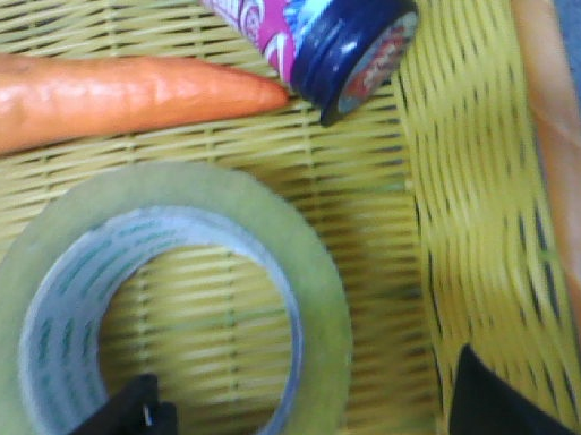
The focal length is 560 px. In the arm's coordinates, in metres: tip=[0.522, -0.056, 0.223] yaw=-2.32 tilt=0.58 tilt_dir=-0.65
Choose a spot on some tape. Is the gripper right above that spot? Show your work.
Tape: at (34, 356)
Spot straight below the gripper: (321, 404)
Offset right in the picture ≈ -0.084 m
Offset up in the picture ≈ 0.015 m
Picture right, in the arm's axes = (cos(yaw), sin(yaw)) = (cos(-2.32), sin(-2.32)) = (-0.681, -0.732)
Picture up, in the arm's axes = (-sin(yaw), cos(yaw)) = (0.732, -0.681)
Move = offset right × picture right + offset up × picture up = -0.084 × (-0.681, -0.732) + 0.015 × (0.732, -0.681) = (0.068, 0.051) m
New position = tip + move = (0.522, -0.056) + (0.068, 0.051) = (0.590, -0.005) m
Length of the move = √(0.068² + 0.051²) = 0.085 m
Lined up (within 0.02 m)? 0.085 ≥ 0.02, so no
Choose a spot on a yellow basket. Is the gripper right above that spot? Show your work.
Yellow basket: at (434, 210)
Spot straight below the gripper: (321, 404)
Offset right in the picture ≈ 0.041 m
Offset up in the picture ≈ 0.066 m
Picture right, in the arm's axes = (cos(yaw), sin(yaw)) = (cos(-2.32), sin(-2.32)) = (-0.681, -0.732)
Picture up, in the arm's axes = (-sin(yaw), cos(yaw)) = (0.732, -0.681)
Move = offset right × picture right + offset up × picture up = 0.041 × (-0.681, -0.732) + 0.066 × (0.732, -0.681) = (0.020, -0.075) m
New position = tip + move = (0.522, -0.056) + (0.020, -0.075) = (0.542, -0.131) m
Length of the move = √(0.020² + (-0.075)²) = 0.078 m
Lined up (within 0.02 m)? 0.078 ≥ 0.02, so no
